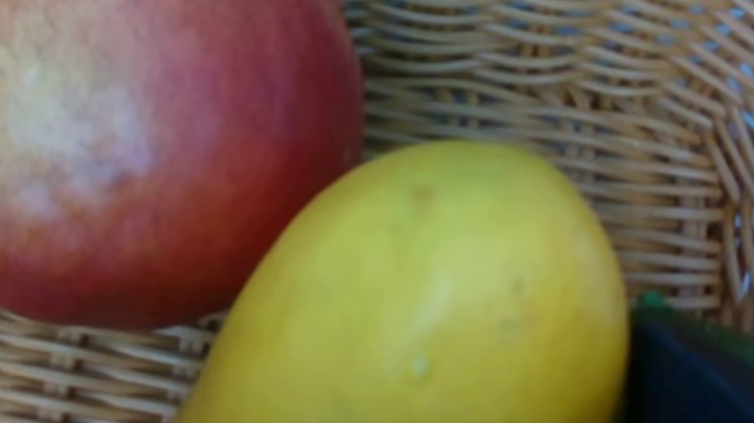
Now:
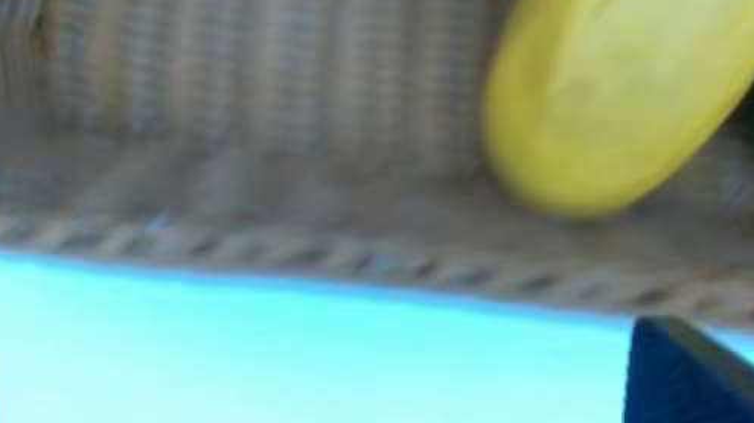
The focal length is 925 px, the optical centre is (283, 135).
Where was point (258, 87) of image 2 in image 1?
out of view
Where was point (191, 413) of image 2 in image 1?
out of view
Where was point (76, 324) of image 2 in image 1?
out of view
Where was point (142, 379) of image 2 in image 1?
out of view
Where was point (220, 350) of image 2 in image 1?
out of view
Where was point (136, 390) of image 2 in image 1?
out of view
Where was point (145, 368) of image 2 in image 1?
out of view
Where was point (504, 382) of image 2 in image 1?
out of view
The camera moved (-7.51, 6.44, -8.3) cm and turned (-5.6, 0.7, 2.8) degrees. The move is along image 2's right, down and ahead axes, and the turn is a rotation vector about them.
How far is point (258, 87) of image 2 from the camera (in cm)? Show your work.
Match in image 1: out of view, so can't triangulate
Depth by eye ≈ 28.4 cm
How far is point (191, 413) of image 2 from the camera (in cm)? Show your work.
Match in image 1: out of view, so can't triangulate
Depth by eye ≈ 29.1 cm
